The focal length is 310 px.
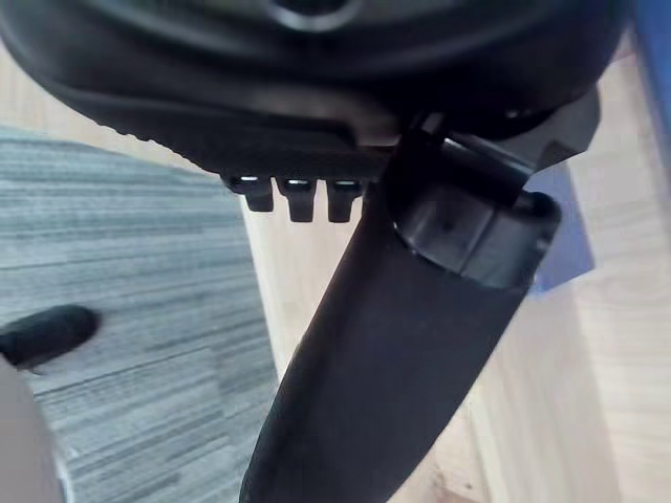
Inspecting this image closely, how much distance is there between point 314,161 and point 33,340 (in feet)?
1.880

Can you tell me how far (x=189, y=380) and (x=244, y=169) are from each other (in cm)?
59.7

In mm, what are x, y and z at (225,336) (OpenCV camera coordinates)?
(-237, 134, 616)

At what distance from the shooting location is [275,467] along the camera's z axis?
61 millimetres

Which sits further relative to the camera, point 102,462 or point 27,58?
point 102,462

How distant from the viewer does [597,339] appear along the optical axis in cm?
52.1

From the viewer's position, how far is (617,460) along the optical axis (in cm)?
52.2

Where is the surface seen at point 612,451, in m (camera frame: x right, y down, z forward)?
(0.450, 0.309, 0.522)

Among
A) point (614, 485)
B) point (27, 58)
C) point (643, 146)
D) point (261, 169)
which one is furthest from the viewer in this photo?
point (614, 485)

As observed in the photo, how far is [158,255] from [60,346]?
19.3cm

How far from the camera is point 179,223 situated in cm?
59.7

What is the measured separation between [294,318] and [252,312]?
88 millimetres

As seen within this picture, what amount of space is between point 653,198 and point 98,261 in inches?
33.61

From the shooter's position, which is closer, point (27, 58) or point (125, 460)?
point (27, 58)

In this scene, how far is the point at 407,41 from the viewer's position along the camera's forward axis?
3.6 cm

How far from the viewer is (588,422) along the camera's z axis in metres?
0.483

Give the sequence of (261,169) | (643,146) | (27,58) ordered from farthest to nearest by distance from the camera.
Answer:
(643,146) > (261,169) > (27,58)

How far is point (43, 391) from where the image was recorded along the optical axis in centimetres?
45.0

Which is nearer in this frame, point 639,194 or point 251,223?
point 639,194

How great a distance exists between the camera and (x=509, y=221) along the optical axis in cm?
4.8

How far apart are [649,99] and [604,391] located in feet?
1.493

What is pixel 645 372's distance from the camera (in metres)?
0.478

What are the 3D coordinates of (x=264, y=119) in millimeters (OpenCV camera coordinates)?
(-13, -23, 48)
